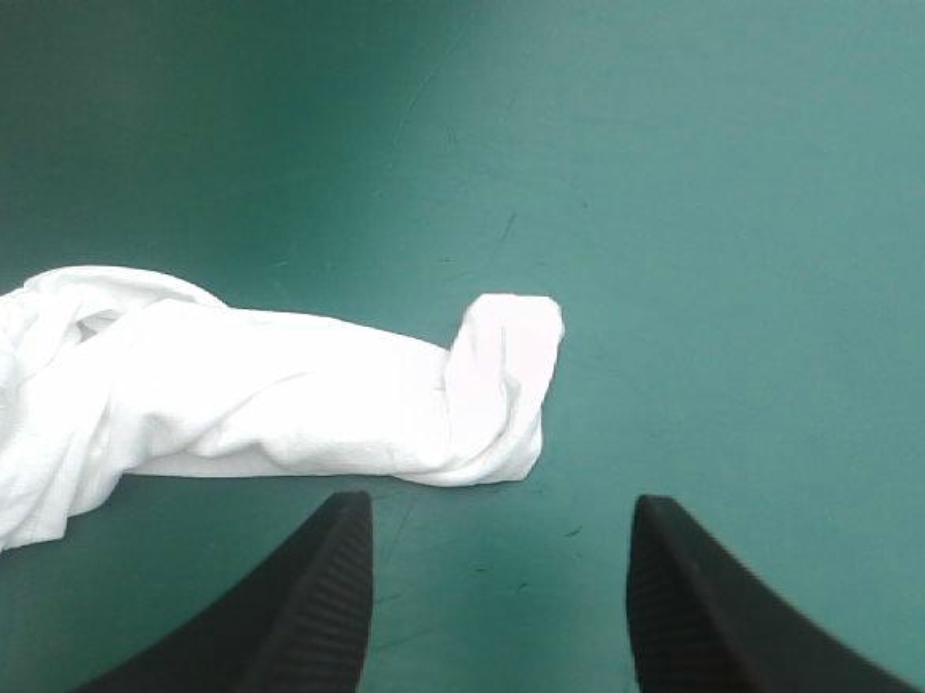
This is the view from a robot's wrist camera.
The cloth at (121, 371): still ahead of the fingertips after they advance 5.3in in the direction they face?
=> yes
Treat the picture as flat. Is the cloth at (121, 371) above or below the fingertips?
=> above
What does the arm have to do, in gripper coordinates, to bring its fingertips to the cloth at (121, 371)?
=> left 6.5in, down 2.4in and forward 8.6in
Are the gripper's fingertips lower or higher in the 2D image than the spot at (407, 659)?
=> higher
